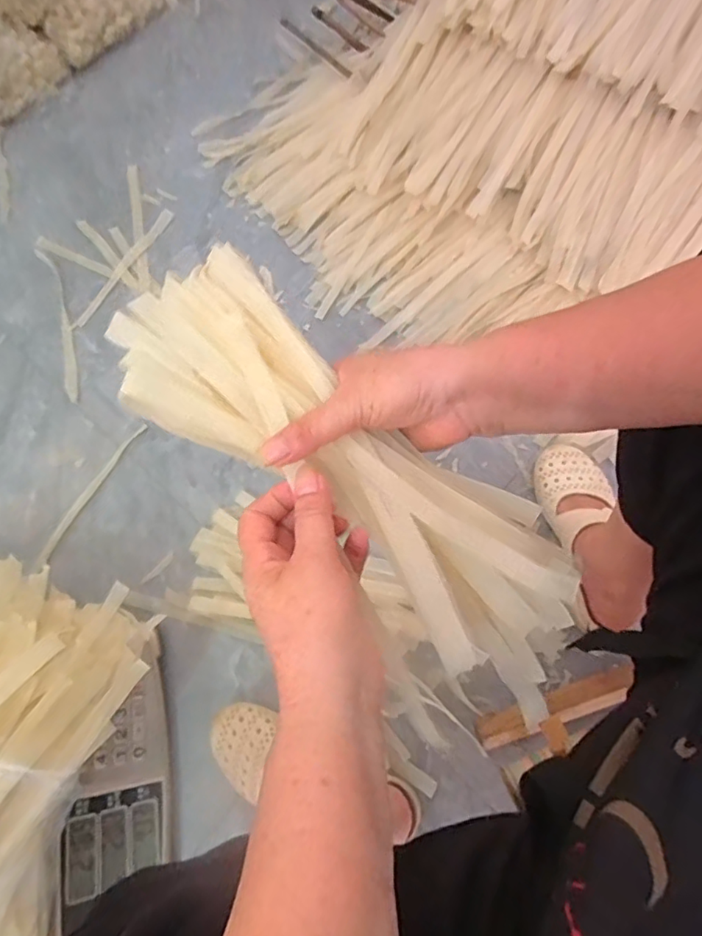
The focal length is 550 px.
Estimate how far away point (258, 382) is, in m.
0.303
